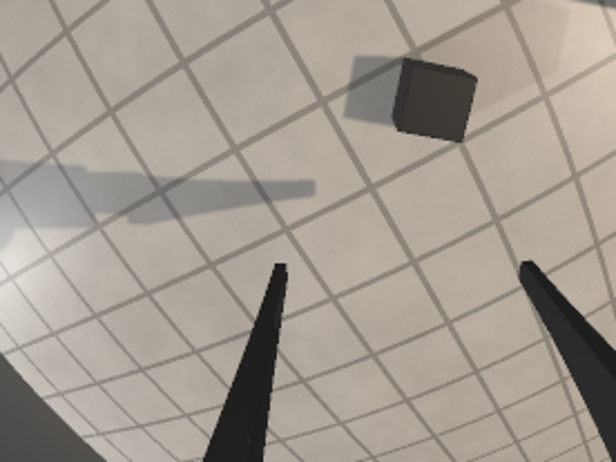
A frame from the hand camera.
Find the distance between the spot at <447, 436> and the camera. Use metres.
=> 0.362 m.
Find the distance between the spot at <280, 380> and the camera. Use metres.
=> 0.339 m.
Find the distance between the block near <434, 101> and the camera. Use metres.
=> 0.206 m.
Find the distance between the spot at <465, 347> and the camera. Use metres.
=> 0.314 m.
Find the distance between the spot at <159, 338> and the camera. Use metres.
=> 0.332 m.
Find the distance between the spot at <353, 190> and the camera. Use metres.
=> 0.266 m.
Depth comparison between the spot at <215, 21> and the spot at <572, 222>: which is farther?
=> The spot at <572, 222>.
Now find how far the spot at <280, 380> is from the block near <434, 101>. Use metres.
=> 0.231 m.
